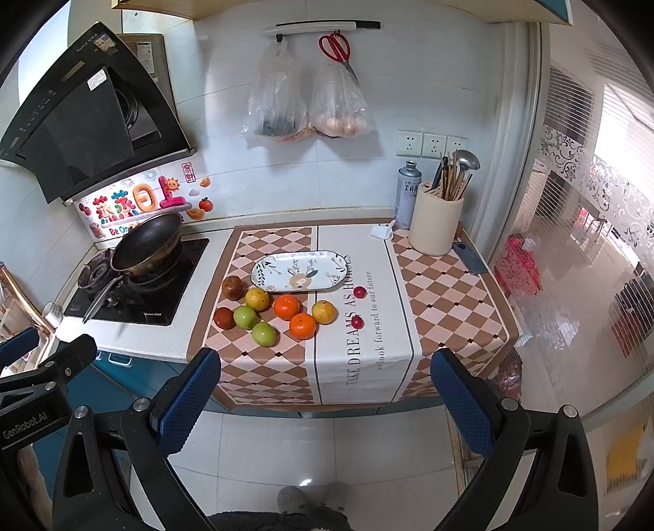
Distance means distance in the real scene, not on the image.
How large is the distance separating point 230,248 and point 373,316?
55.5cm

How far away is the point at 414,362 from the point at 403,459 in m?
0.789

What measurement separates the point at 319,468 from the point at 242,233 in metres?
1.110

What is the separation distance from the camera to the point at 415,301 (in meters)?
0.646

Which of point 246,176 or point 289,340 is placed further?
point 246,176

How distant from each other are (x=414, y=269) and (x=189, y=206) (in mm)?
862

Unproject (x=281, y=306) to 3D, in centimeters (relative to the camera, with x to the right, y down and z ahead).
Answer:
(-10.6, 7.0, 60.4)

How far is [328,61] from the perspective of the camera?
0.496 metres

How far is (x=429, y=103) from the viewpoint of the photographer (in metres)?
0.612

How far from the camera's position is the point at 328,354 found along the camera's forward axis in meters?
0.556

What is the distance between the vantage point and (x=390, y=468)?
0.919m

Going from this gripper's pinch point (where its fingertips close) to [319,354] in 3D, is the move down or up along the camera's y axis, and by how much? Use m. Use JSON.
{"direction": "down", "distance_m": 0.139}

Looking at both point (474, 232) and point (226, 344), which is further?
point (474, 232)

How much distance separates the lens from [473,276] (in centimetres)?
69.6

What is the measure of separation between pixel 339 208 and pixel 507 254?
71.4cm

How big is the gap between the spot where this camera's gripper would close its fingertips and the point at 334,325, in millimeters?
489

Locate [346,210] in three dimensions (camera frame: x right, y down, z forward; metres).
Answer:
(0.080, -0.249, 0.917)

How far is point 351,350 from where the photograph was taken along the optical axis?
56.0 cm

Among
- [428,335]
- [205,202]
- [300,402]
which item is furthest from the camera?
[205,202]

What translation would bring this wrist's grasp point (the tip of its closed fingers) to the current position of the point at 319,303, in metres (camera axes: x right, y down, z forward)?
(-0.016, 0.025, 0.469)

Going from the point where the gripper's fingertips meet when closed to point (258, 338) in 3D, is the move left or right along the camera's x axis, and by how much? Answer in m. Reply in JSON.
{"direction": "left", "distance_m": 0.153}

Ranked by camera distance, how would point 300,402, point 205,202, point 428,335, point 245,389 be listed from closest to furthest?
1. point 428,335
2. point 245,389
3. point 300,402
4. point 205,202

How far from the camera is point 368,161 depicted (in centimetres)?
78.2

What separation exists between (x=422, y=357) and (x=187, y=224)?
3.228ft

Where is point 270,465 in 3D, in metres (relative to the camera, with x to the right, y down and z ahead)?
(-0.267, 0.909, 0.957)

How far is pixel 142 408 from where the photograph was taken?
6.2 centimetres

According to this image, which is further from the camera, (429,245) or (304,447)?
(304,447)
